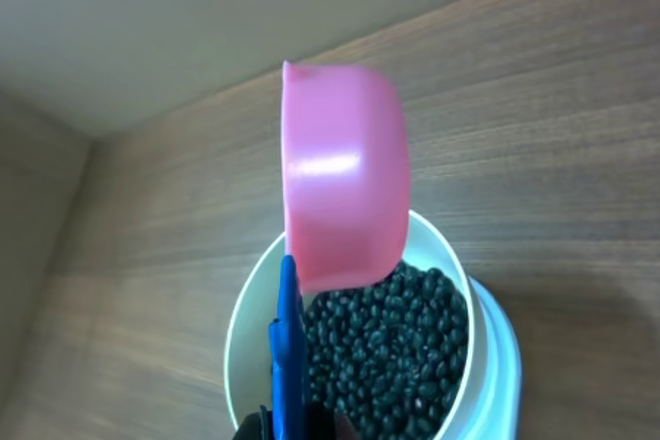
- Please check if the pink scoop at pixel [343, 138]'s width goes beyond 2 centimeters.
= Yep
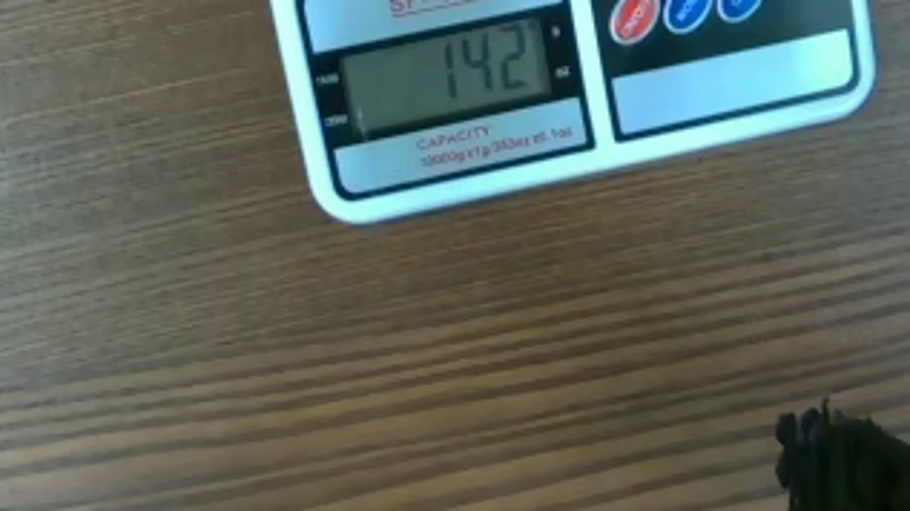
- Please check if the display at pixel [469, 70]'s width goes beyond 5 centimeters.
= Nope
